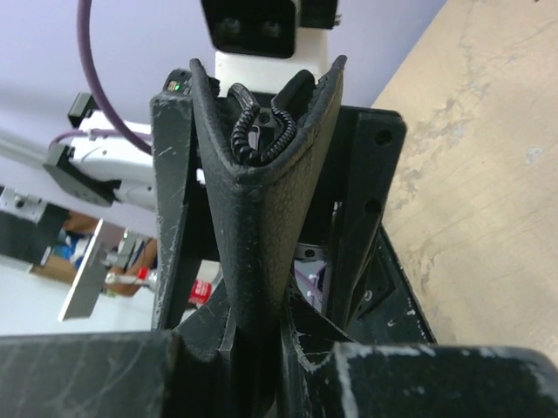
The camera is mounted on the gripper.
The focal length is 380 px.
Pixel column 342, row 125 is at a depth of 17.9 cm.
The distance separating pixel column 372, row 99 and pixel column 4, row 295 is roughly 315.6 cm.
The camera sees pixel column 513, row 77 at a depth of 41.2 cm.
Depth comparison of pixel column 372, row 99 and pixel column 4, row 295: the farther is pixel column 4, row 295.
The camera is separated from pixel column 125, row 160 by 37.7 cm.
